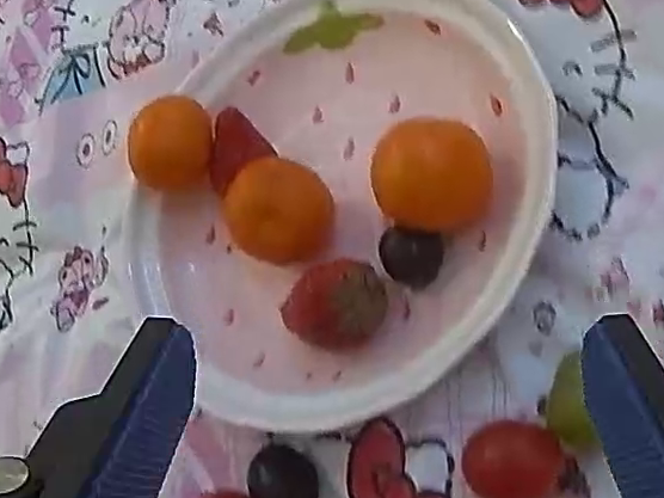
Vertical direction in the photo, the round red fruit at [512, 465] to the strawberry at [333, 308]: up.
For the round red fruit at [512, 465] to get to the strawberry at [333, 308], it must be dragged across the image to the left.
